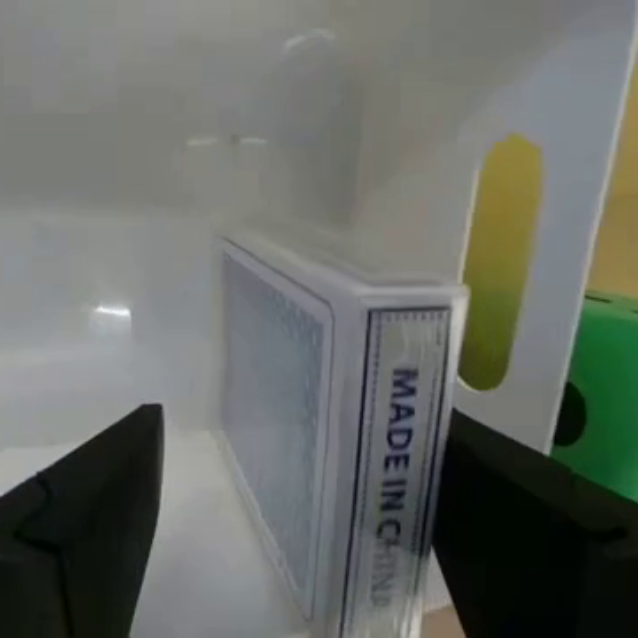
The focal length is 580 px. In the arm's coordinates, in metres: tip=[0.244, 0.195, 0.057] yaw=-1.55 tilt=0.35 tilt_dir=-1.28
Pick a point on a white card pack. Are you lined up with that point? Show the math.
White card pack: at (342, 330)
Spot straight below the gripper: (288, 424)
Gap right in the image ≈ -0.005 m, ignoring height (the point only appears right of the landing spot because of the viewpoint)
Gap up in the image ≈ 0.026 m
Image right, in the arm's axes = (cos(yaw), sin(yaw)) = (cos(-1.55), sin(-1.55)) = (0.021, -1.000)
Image up, in the arm's axes = (-sin(yaw), cos(yaw)) = (1.000, 0.021)
Move = gap right · image right + gap up · image up = -0.005 · (0.021, -1.000) + 0.026 · (1.000, 0.021) = (0.026, 0.006) m
Goal = tip + move = (0.244, 0.195) + (0.026, 0.006) = (0.270, 0.201) m
Distance to move = √(0.026² + 0.006²) = 0.027 m
Lined up (within 0.02 m)? 0.027 ≥ 0.02, so no
